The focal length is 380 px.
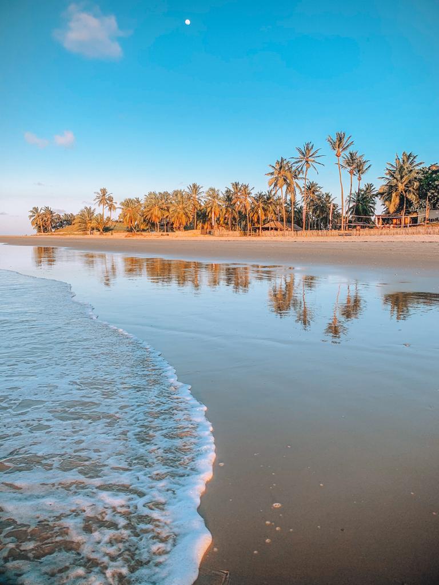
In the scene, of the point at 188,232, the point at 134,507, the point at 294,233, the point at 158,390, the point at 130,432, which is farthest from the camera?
the point at 188,232

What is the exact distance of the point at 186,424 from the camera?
9.61ft

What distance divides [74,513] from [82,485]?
22 centimetres

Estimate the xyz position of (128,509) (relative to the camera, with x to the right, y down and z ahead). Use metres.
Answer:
(-0.48, 1.15, 2.02)

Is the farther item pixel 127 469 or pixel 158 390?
pixel 158 390

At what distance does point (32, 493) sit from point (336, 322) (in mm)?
5061

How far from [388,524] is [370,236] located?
1563 inches

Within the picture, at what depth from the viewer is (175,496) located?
2125mm

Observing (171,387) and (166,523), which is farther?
(171,387)

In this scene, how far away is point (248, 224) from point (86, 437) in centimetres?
7284

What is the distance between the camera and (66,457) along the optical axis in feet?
8.17

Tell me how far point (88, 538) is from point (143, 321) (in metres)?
4.74

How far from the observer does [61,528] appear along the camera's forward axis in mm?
1897

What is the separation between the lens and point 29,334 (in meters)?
5.64

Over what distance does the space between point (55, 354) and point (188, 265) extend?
45.3 ft

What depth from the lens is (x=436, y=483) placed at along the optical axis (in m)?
2.20

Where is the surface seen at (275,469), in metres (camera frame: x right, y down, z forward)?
(0.34, 1.08, 2.34)

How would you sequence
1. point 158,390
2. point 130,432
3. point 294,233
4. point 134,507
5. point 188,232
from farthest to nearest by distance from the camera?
point 188,232 > point 294,233 > point 158,390 > point 130,432 > point 134,507

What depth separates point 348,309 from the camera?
7.22 metres

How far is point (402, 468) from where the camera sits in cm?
233

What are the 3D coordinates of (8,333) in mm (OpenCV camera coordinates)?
(-3136, 607, 5699)

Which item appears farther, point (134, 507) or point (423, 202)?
point (423, 202)

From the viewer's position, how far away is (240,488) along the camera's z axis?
218 cm
